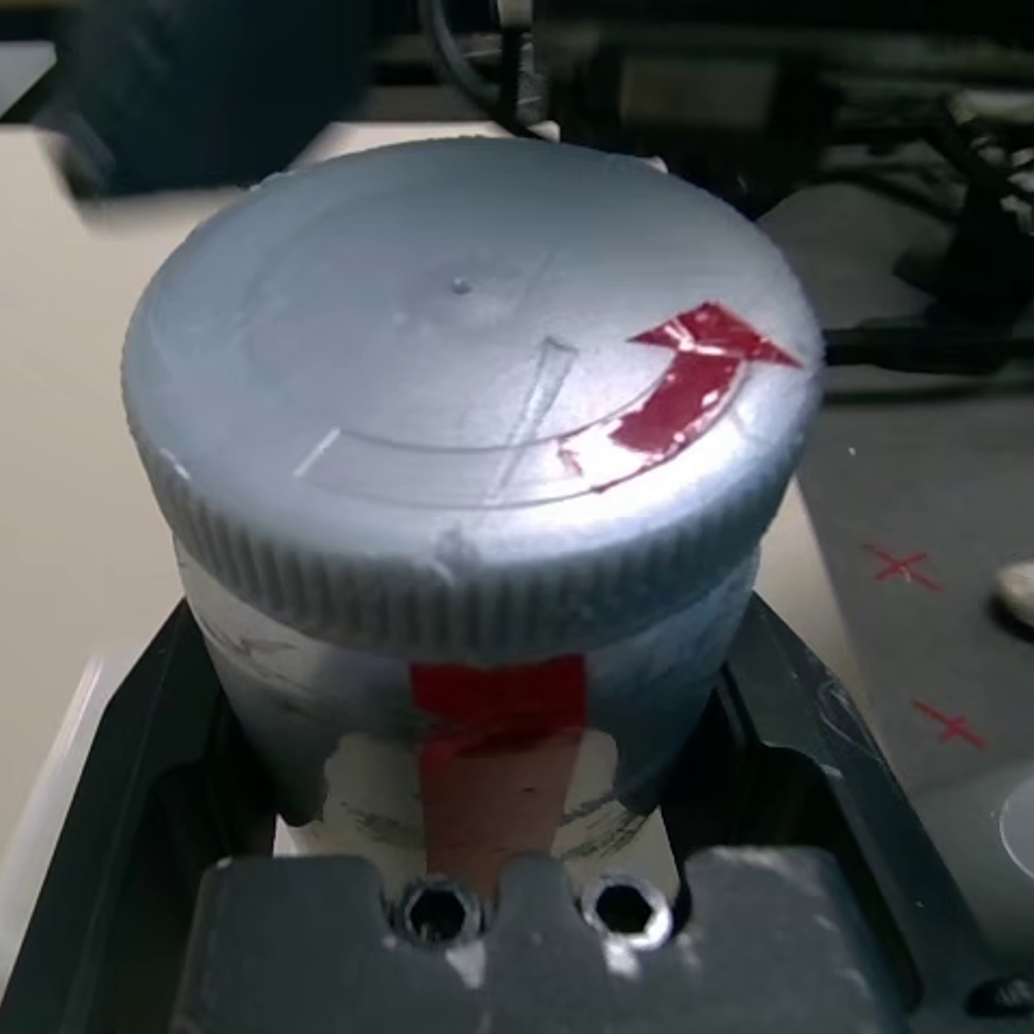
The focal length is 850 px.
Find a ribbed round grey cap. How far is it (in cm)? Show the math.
Pixel: (470, 399)
Edges: (126, 398), (815, 398)
Size in pixels = 815 - 126 = 689 px
True size ≈ 5.8 cm
Distance = focal length * true size / size in pixels = 850 * 5.8 / 689 = 7.2 cm
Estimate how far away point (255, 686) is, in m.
0.08
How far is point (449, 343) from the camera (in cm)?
7.4
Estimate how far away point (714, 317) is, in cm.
7.4
